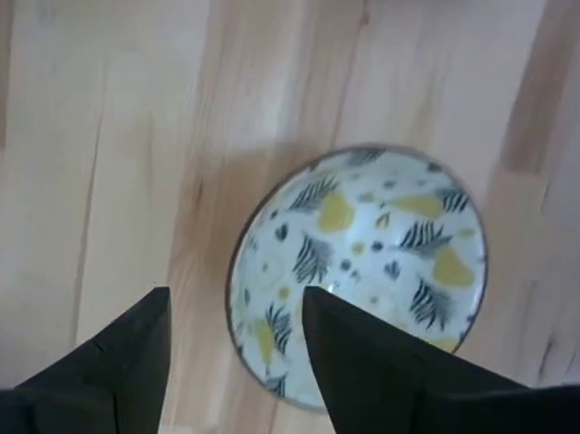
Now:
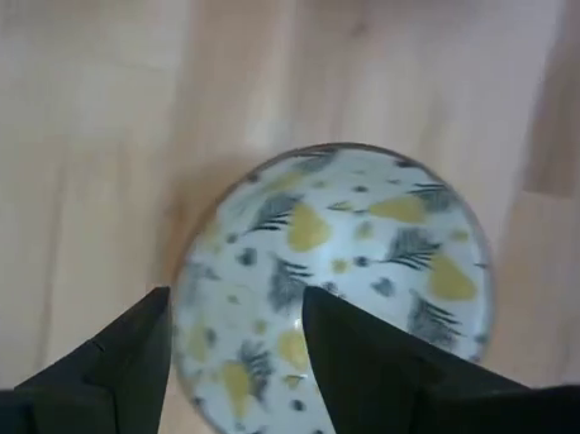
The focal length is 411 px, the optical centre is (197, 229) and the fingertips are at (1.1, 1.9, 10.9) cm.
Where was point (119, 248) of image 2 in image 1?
[145, 224]
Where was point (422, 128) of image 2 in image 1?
[417, 112]
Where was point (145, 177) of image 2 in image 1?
[168, 160]
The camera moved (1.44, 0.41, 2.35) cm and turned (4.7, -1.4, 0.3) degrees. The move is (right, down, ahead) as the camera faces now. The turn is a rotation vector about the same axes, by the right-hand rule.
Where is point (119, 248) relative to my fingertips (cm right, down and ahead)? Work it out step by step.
Match in image 1: (145, 224)
Lens distortion: small
Without the rotation = (145, 224) rotated by (-4.7, 1.4, -0.3) degrees = (155, 258)
Parallax in x = 155 - 119 = 36 px
Pixels from centre = 155 - 197 = -42 px
Depth = (focal length * move right - pixels from centre * move ahead) / parallax = (411 * 1.44 - (-42) * 2.35) / 36 = (591.84 - (-98.7)) / 36 = 690.54 / 36 = 19.2 cm
Right of the camera = (x - centre x) * depth / focal length = (119 - 197) * 19.2 / 411 = -3.6 cm
Down from the camera = (y - centre y) * depth / focal length = (248 - 229) * 19.2 / 411 = 0.9 cm
Offset = (right, down, depth) - fingertips = (-3.6, 0.9, 19.2) - (1.1, 1.9, 10.9) = (-4.7, -1.0, 8.3) cm
Between the fingers? no
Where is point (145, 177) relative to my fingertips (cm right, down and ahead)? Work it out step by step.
Match in image 1: (168, 160)
Lens distortion: small
Without the rotation = (168, 160) rotated by (-4.7, 1.4, -0.3) degrees = (178, 194)
Parallax in x = 178 - 145 = 33 px
Pixels from centre = 178 - 197 = -19 px
Depth = (focal length * move right - pixels from centre * move ahead) / parallax = (411 * 1.44 - (-19) * 2.35) / 33 = (591.84 - (-44.65)) / 33 = 636.49 / 33 = 19.3 cm
Right of the camera = (x - centre x) * depth / focal length = (145 - 197) * 19.3 / 411 = -2.4 cm
Down from the camera = (y - centre y) * depth / focal length = (177 - 229) * 19.3 / 411 = -2.4 cm
Offset = (right, down, depth) - fingertips = (-2.4, -2.4, 19.3) - (1.1, 1.9, 10.9) = (-3.5, -4.3, 8.4) cm
Between the fingers? no
